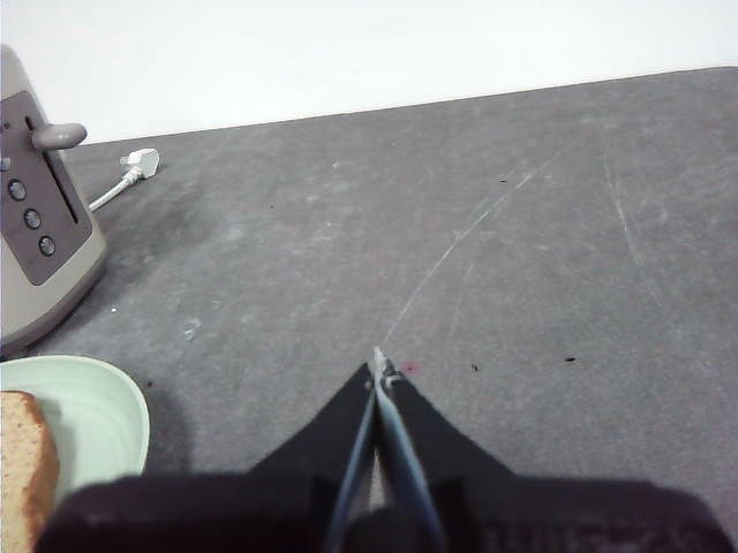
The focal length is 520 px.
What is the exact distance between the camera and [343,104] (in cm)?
75.1

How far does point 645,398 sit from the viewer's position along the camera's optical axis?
0.861 ft

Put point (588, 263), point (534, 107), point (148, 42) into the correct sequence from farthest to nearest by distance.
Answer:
point (148, 42)
point (534, 107)
point (588, 263)

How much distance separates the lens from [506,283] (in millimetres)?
357

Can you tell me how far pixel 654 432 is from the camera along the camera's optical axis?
24.6cm

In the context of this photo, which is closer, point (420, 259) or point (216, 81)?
point (420, 259)

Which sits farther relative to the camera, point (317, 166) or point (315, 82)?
point (315, 82)

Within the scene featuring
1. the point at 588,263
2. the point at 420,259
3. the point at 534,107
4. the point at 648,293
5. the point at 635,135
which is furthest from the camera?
the point at 534,107

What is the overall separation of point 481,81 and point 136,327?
1.834 ft

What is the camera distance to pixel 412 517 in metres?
0.084

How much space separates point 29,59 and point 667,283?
84.3 centimetres

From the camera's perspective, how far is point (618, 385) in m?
0.272

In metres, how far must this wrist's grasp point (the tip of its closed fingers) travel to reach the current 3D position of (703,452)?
0.186

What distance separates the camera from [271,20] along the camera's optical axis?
696 millimetres

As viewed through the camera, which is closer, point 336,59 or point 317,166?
point 317,166

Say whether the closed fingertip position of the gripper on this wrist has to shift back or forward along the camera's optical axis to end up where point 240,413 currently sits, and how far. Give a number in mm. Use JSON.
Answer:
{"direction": "forward", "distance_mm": 158}

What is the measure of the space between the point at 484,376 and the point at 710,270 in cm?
17.4

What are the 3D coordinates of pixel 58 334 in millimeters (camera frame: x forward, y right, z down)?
(377, -231, 43)

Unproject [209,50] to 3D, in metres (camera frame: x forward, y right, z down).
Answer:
(0.719, -0.232, -0.310)

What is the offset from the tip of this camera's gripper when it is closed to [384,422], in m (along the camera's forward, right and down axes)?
(-0.025, 0.001, 0.005)

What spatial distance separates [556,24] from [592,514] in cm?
74.1

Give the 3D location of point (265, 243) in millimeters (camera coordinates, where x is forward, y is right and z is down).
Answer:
(453, -98, -27)

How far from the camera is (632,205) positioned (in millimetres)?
420

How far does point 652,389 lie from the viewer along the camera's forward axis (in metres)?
0.266

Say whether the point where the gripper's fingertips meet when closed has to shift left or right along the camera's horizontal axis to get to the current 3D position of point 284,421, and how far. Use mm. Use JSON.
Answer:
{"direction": "left", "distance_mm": 51}

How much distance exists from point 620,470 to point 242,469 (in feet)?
0.583

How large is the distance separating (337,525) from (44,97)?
886 millimetres
